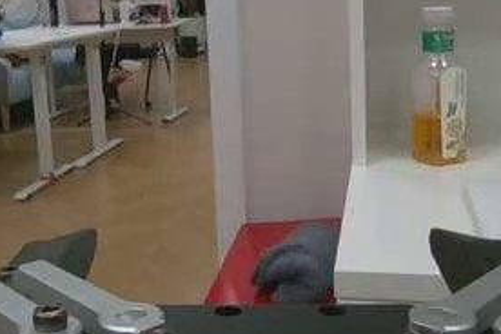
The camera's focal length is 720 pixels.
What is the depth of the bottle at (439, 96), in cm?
91.8
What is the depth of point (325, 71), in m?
1.174
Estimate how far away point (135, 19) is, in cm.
500.4
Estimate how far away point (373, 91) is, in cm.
114.5
